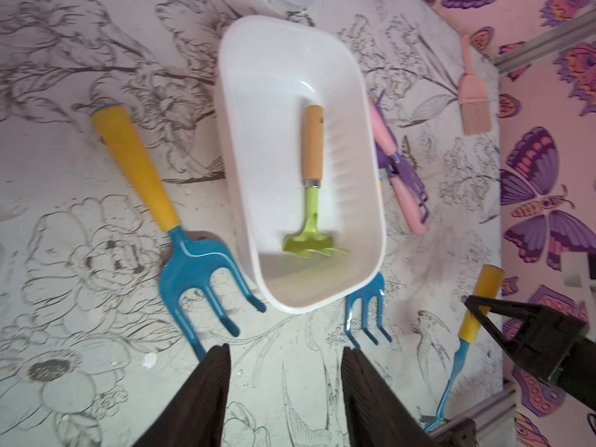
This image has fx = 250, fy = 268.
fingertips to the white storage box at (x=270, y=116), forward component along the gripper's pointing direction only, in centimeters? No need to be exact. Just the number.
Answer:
24
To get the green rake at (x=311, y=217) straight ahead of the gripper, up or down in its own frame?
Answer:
down
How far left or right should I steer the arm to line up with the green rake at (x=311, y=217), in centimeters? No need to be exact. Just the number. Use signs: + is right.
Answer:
3
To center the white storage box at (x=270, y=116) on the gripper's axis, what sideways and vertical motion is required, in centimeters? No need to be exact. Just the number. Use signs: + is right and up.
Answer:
(-2, 6)
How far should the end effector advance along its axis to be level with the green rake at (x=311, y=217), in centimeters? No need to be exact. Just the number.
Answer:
20
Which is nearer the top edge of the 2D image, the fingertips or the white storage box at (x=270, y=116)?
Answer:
the white storage box at (x=270, y=116)
